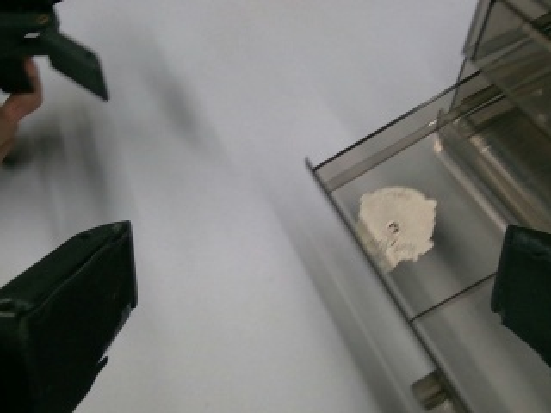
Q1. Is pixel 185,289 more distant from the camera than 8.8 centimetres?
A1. yes

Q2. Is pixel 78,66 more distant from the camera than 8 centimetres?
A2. yes

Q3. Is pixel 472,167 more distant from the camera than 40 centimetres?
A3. no

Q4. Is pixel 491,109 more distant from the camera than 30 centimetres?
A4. no

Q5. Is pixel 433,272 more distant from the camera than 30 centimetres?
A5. no

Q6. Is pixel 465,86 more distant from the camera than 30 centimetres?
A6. no

